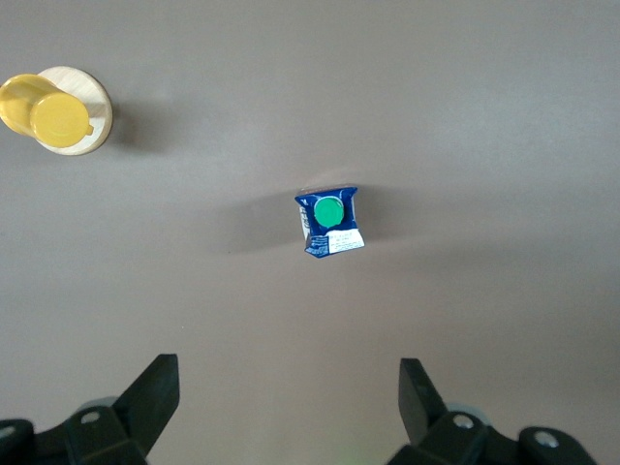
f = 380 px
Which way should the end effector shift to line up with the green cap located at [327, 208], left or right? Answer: Right
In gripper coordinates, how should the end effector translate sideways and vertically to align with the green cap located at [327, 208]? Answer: 26 mm to the right, 71 mm up
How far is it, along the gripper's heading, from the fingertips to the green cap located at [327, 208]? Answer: 246 mm
